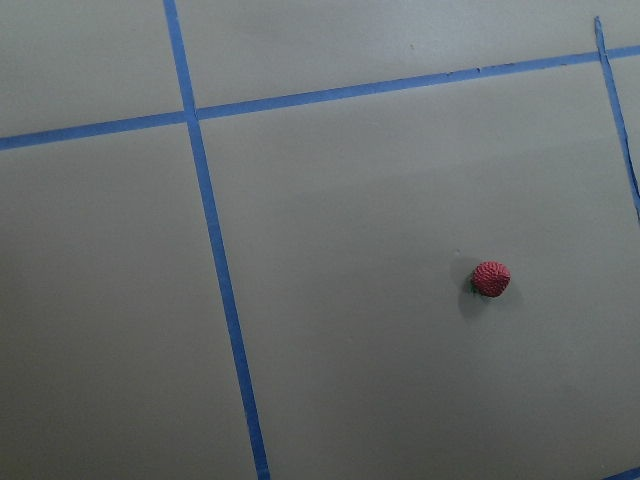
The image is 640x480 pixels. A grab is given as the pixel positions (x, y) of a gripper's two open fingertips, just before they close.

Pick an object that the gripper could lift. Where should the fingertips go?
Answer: [[483, 250], [484, 309]]

